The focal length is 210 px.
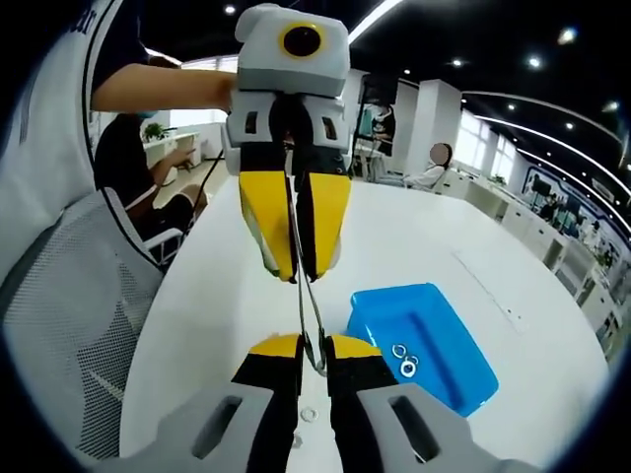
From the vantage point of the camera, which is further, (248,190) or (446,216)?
(446,216)

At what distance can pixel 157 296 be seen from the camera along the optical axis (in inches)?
8.46

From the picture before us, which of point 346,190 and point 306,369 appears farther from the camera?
point 306,369

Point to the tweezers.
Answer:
[304,286]

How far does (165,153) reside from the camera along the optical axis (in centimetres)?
225.5

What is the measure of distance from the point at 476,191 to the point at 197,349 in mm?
3216

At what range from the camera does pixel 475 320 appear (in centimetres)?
24.8

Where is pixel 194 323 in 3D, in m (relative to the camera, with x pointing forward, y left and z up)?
(0.199, 0.144, -0.096)

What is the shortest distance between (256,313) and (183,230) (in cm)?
70.5

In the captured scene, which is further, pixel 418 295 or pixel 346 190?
pixel 418 295

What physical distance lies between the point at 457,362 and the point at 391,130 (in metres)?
2.845

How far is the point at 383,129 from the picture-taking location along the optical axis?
2.363 m

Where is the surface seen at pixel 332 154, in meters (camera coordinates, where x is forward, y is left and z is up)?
(0.106, -0.008, 0.047)

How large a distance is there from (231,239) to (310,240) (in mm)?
306

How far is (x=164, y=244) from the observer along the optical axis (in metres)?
0.596

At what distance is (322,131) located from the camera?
0.112 metres

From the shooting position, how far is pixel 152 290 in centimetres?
23.4

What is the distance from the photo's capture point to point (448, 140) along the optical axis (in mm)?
3242
